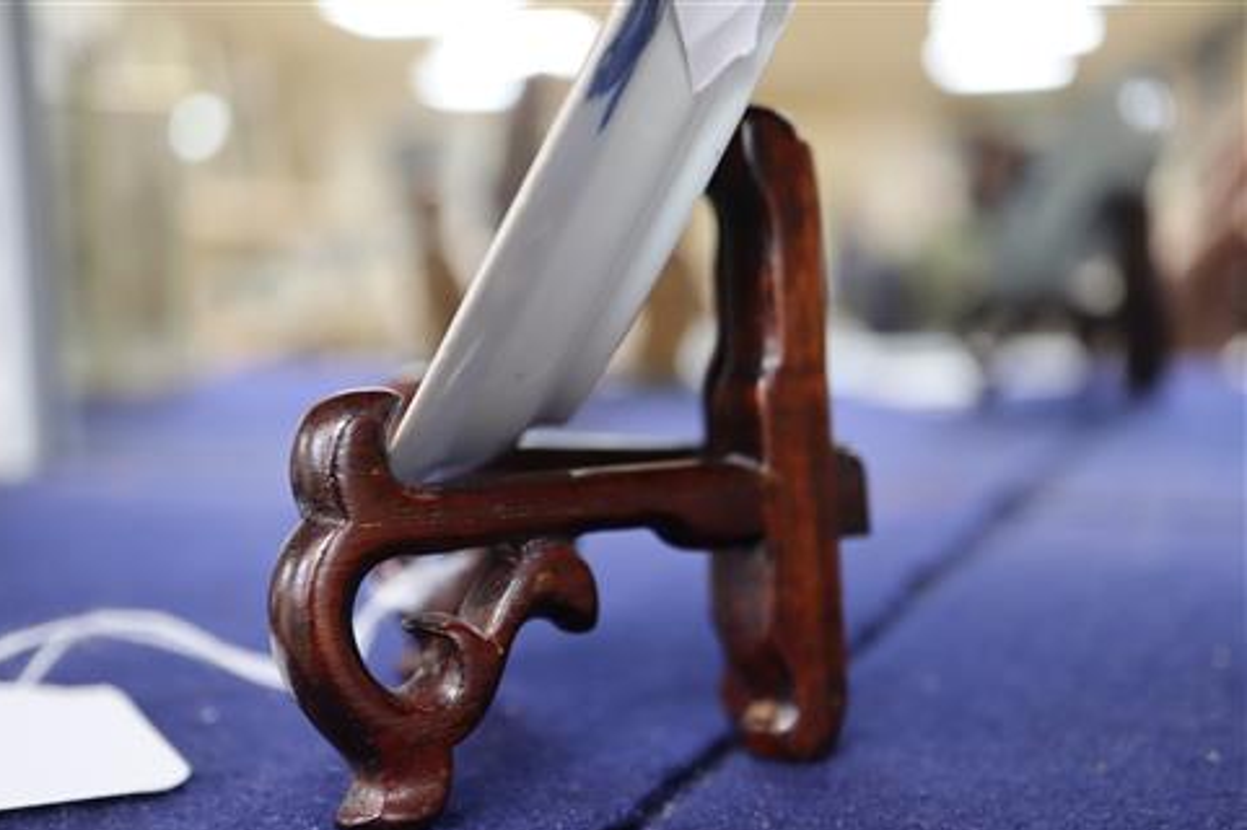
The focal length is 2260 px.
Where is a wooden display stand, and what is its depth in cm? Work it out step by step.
Location: (576, 494)
Edges: (312, 717), (825, 374)
Apparent size = sqrt((825 - 312)^2 + (717 - 374)^2) = 617 px
True size ≈ 10.5 cm
Depth = focal length * true size / apparent size = 2260 * 10.5 / 617 = 38.5 cm
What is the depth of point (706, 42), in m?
0.354
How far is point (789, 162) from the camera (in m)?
0.396
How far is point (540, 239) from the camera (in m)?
0.348
